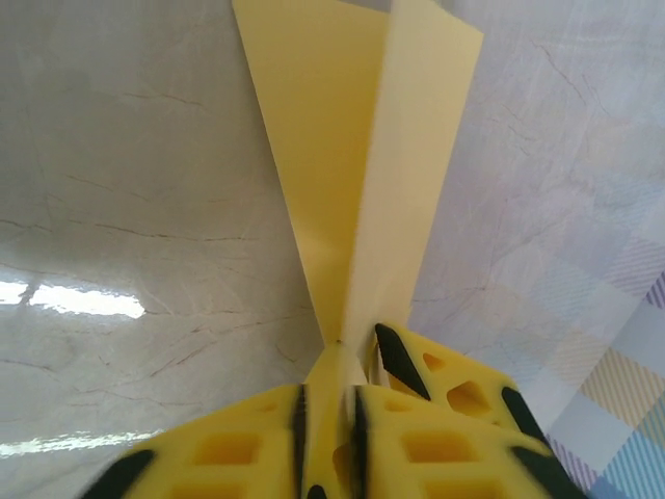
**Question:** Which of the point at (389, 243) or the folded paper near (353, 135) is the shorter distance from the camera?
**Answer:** folded paper near (353, 135)

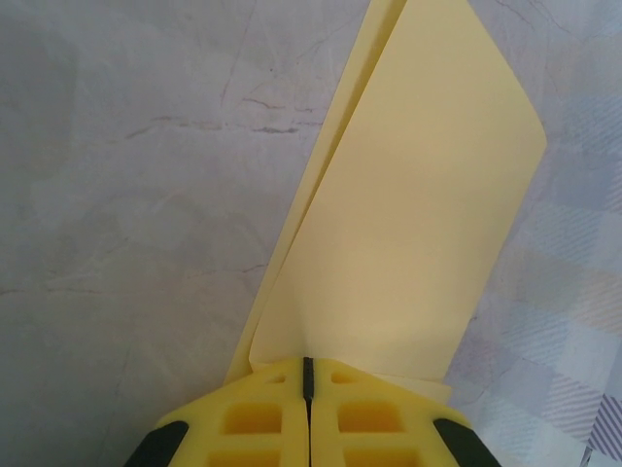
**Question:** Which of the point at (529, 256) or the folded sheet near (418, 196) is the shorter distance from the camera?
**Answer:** folded sheet near (418, 196)

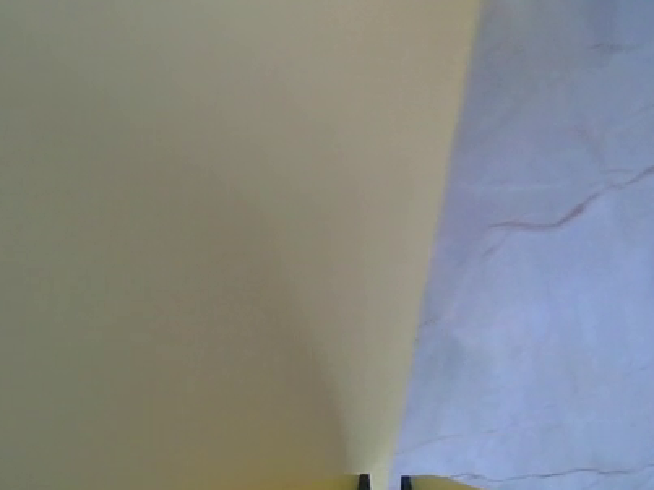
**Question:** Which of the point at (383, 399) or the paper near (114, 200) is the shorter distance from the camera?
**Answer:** paper near (114, 200)

